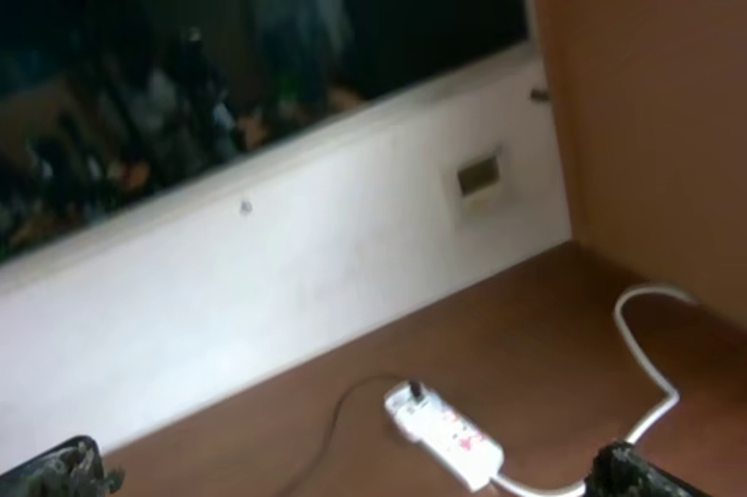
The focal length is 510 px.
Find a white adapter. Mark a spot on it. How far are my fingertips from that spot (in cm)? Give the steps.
Where the fingertips would meet: pixel (349, 467), depth ~ 9.5 cm
White adapter: pixel (429, 422), depth ~ 71.7 cm
Ahead = object depth - fingertip depth = 71.7 - 9.5 = 62.2 cm
Right of the fingertips ~ 11.1 cm
Down from the fingertips ~ 16.5 cm
Distance = sqrt(ahead**2 + right**2 + down**2) = sqrt(62.2**2 + 11.1**2 + 16.5**2) = 65.3 cm
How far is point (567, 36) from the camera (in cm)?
83.5
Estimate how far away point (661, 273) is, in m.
0.842
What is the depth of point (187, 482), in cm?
82.8
